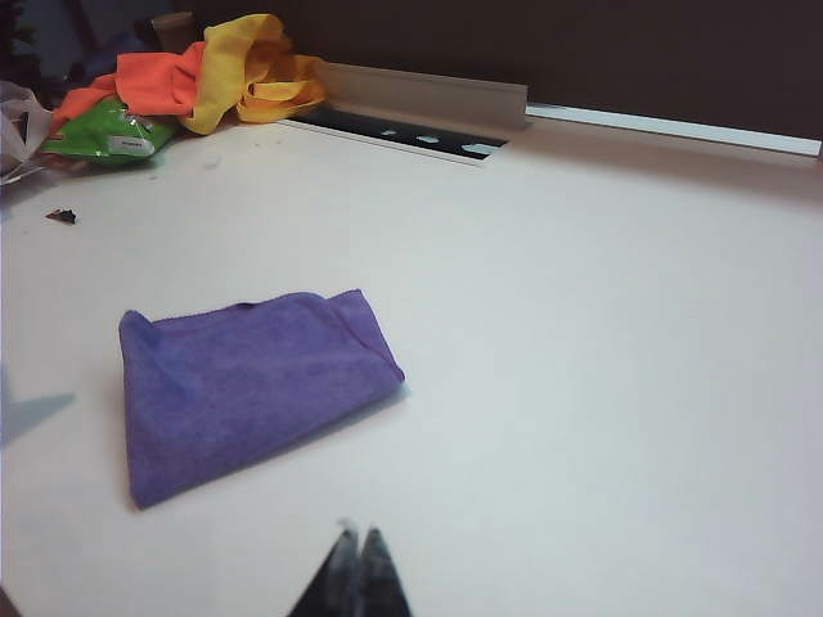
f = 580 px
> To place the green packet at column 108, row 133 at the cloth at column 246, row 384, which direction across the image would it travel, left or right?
Right
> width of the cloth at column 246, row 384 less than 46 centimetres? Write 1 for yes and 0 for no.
1
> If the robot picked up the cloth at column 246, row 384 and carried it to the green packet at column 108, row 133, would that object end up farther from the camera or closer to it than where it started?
Farther
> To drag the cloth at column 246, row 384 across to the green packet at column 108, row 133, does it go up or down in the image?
Up
